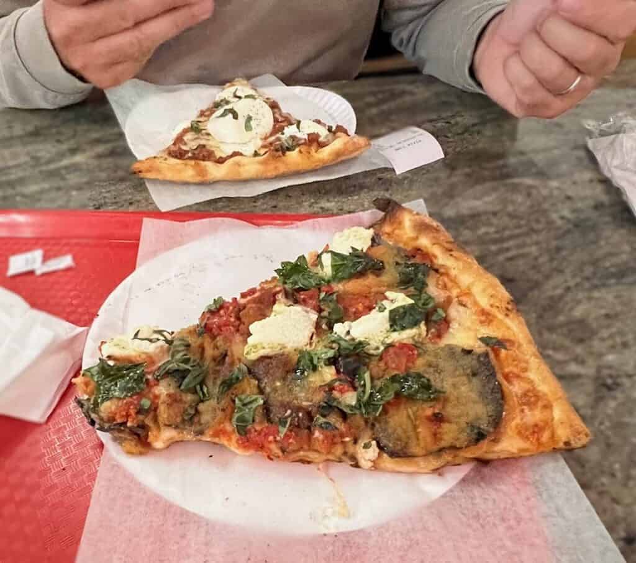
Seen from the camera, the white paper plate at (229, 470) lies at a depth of 548 millimetres.
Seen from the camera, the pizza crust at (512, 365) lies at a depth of 570 millimetres.
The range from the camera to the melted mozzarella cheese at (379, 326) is 581 millimetres.
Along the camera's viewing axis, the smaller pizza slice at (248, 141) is 745 millimetres out.
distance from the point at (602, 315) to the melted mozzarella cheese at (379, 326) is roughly 153 millimetres
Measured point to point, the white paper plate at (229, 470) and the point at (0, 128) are 373 millimetres apart.
